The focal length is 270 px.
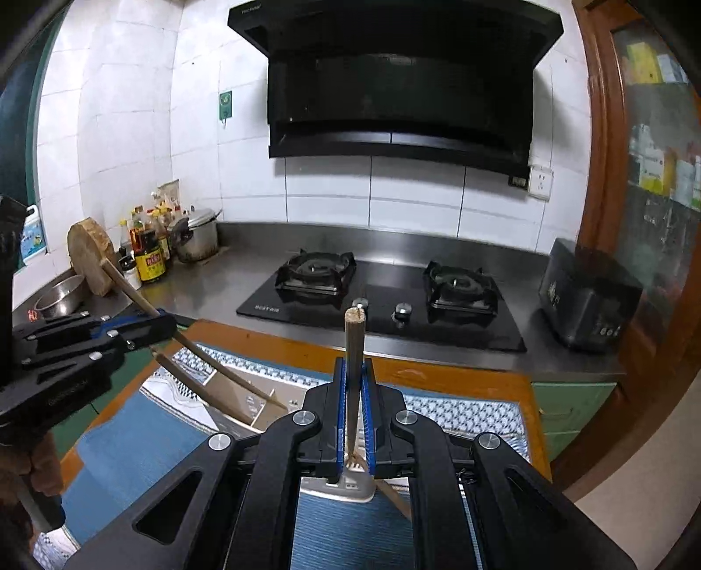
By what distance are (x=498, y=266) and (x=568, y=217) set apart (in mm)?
370

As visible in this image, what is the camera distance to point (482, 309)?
682mm

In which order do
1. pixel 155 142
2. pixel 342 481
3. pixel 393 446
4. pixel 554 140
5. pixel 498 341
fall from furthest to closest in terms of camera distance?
pixel 155 142, pixel 554 140, pixel 498 341, pixel 342 481, pixel 393 446

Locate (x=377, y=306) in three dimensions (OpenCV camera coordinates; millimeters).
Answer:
(75, 21, 721)

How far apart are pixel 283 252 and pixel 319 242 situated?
6.20 inches

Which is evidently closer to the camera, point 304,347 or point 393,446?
point 393,446

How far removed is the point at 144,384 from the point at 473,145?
1.077 meters

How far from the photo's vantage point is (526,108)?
0.548 m

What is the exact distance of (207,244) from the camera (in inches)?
38.73

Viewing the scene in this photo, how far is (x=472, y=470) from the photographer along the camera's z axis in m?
0.060

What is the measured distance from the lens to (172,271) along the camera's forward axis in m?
0.906

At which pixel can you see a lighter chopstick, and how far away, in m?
[353,347], 0.096 m

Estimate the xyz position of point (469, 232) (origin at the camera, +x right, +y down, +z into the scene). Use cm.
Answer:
(43.3, -24.0, 89.1)

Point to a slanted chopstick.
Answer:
(132, 290)

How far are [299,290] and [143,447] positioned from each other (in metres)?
0.587

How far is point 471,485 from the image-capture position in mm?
58

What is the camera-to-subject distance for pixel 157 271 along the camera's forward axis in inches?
32.89

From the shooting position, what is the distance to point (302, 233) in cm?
101.9

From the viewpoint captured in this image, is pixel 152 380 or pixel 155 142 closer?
pixel 152 380
